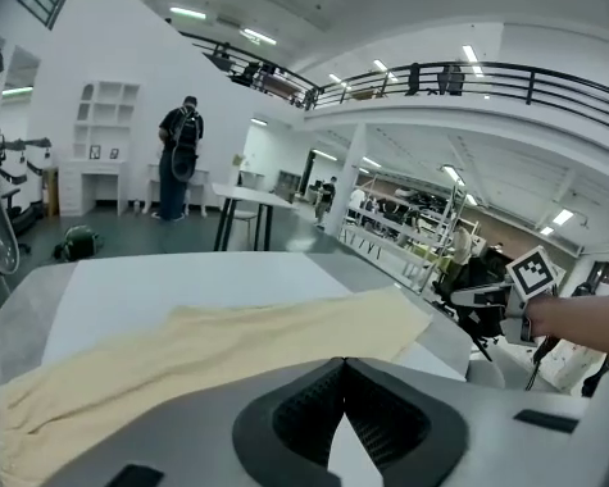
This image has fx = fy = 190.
(1) Tell me by how much the surface at x=223, y=182 is farther from the camera than the surface at x=433, y=349. Report lengths in feet.
Solution: 10.4 feet.
(2) In this picture, how far from the camera is the surface at x=378, y=294 in feet?
Solution: 1.9 feet.
(3) Say the depth of the surface at x=221, y=262. Report lengths in feet.
Solution: 1.9 feet.
